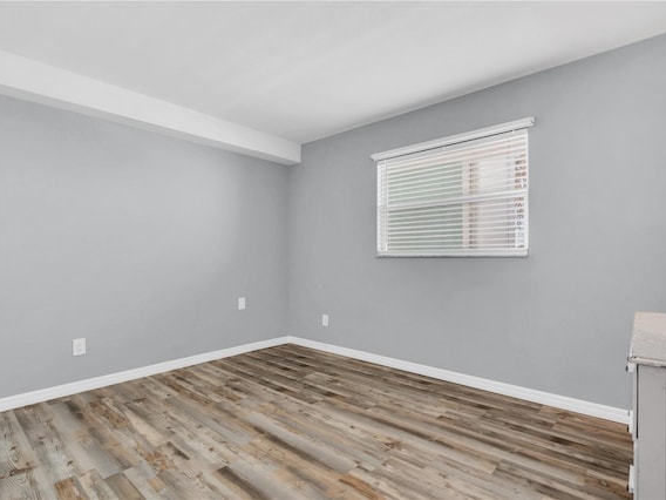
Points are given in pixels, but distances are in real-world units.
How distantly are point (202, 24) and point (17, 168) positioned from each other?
1767 millimetres

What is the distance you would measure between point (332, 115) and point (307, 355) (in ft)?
8.26

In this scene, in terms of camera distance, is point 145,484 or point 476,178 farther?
point 476,178

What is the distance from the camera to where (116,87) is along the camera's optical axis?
9.87 feet

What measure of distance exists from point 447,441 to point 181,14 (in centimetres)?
288

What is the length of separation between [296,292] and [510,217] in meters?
2.61

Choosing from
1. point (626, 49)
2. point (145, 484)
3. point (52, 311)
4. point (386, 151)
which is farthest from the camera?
point (386, 151)

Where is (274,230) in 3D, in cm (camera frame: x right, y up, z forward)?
(-71, 24, 451)

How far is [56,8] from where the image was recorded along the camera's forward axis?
2050 millimetres

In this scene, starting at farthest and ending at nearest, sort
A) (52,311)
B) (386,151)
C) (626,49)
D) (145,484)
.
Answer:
1. (386,151)
2. (52,311)
3. (626,49)
4. (145,484)

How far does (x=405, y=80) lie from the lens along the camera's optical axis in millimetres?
2887

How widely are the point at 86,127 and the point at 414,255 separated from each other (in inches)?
118

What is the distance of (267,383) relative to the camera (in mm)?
3152

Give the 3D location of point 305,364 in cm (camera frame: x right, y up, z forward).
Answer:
(-28, -115, 370)

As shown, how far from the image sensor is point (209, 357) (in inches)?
151

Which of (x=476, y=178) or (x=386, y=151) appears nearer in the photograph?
(x=476, y=178)

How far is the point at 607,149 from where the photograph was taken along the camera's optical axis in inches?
95.2

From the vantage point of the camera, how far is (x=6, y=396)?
2619 mm

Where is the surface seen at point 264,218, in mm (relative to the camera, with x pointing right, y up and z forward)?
(-816, 370, 4397)

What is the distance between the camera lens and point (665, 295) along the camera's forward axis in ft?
7.28

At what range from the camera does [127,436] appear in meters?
2.20

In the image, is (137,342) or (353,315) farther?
(353,315)

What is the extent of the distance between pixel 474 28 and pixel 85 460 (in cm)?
326
